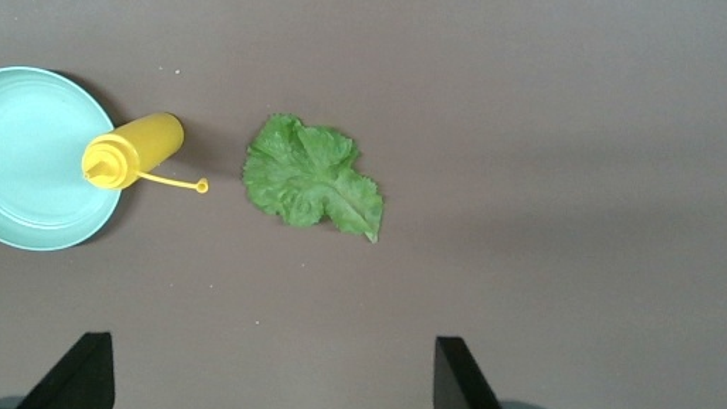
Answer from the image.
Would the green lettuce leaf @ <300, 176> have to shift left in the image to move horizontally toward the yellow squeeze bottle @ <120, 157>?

yes

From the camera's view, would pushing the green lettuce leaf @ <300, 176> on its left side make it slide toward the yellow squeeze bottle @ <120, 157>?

no

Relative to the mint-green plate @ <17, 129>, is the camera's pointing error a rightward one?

yes

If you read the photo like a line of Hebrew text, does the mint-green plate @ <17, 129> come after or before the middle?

after

